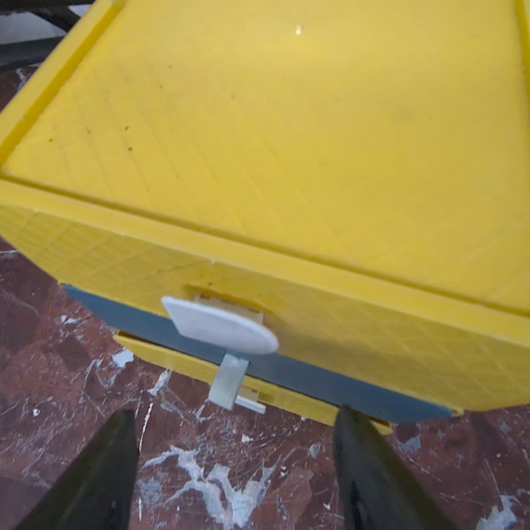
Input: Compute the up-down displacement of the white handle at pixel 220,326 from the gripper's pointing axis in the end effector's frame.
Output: up 0.011 m
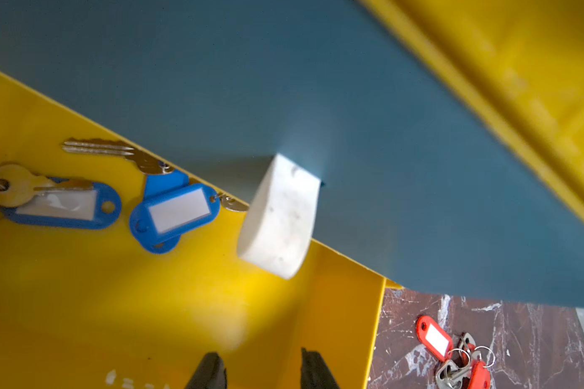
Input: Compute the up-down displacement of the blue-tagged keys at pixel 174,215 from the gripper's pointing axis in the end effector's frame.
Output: up 0.016 m
